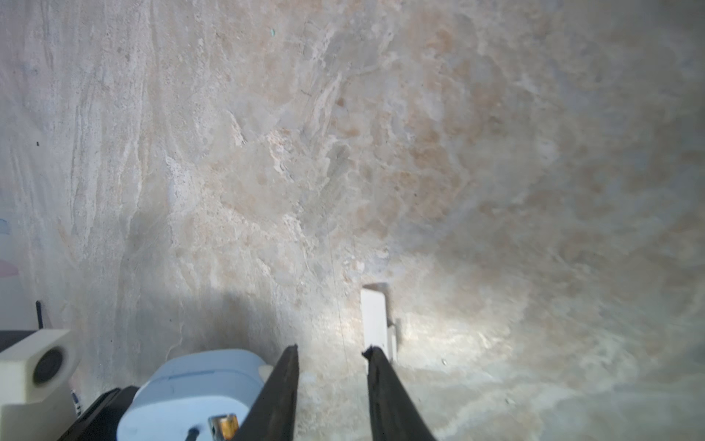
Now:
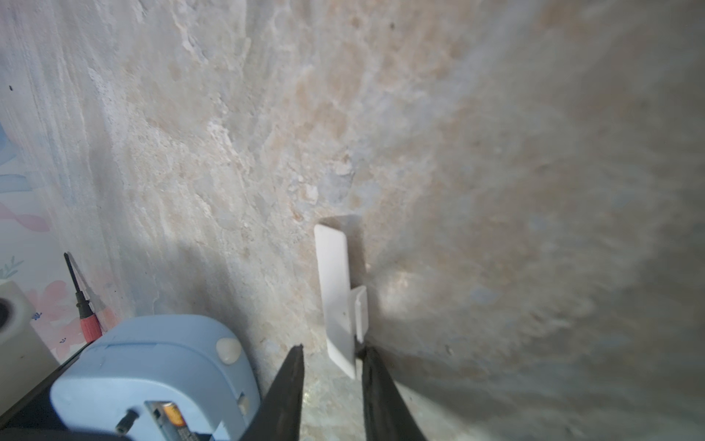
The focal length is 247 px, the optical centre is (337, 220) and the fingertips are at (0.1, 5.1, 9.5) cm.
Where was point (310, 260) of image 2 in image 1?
[353, 309]
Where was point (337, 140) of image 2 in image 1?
[381, 239]
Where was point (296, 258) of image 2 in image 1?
[342, 307]
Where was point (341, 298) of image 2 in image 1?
[382, 334]
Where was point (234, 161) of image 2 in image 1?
[301, 240]
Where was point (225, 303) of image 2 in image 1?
[266, 343]
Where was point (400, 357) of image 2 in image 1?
[413, 371]
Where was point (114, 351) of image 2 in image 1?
[177, 380]
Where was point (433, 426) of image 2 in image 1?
[434, 417]
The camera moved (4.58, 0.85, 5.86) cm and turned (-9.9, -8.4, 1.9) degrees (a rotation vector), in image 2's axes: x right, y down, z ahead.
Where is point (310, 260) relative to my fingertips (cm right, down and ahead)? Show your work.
In image 1: (353, 309)
Lens distortion: small
With the camera's turn undone = (353, 309) rotated by (9.9, 8.4, -1.9) degrees = (391, 263)
Disparity in x = 391 - 310 = 81 px
Pixels from centre = 391 - 337 = 54 px
Depth = (focal length * move right - pixels from centre * move ahead) / disparity = (247 * 4.58 - 54 * 5.86) / 81 = (1131.26 - 316.44) / 81 = 814.82 / 81 = 10.1 cm
Right of the camera = (x - centre x) * depth / focal length = (310 - 337) * 10.1 / 247 = -1.1 cm
Down from the camera = (y - centre y) * depth / focal length = (260 - 220) * 10.1 / 247 = 1.6 cm
From the fingertips = (right, down, depth) - fingertips = (-1.1, 1.6, 10.1) - (0.1, 5.1, 9.5) = (-1.2, -3.5, 0.6) cm
If I closed now, would that point be between the fingertips? no
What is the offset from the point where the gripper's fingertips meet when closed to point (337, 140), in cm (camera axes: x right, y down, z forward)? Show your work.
In image 1: (381, 239)
Lens distortion: small
With the camera's turn undone = (381, 239) rotated by (9.9, 8.4, -1.9) degrees = (420, 194)
Disparity in x = 420 - 337 = 83 px
Pixels from centre = 420 - 337 = 83 px
Depth = (focal length * move right - pixels from centre * move ahead) / disparity = (247 * 4.58 - 83 * 5.86) / 83 = (1131.26 - 486.38) / 83 = 644.88 / 83 = 7.8 cm
Right of the camera = (x - centre x) * depth / focal length = (337 - 337) * 7.8 / 247 = 0.0 cm
Down from the camera = (y - centre y) * depth / focal length = (140 - 220) * 7.8 / 247 = -2.5 cm
From the fingertips = (right, down, depth) - fingertips = (0.0, -2.5, 7.8) - (0.1, 5.1, 9.5) = (-0.1, -7.6, -1.7) cm
If I closed now, would that point be between the fingertips? no
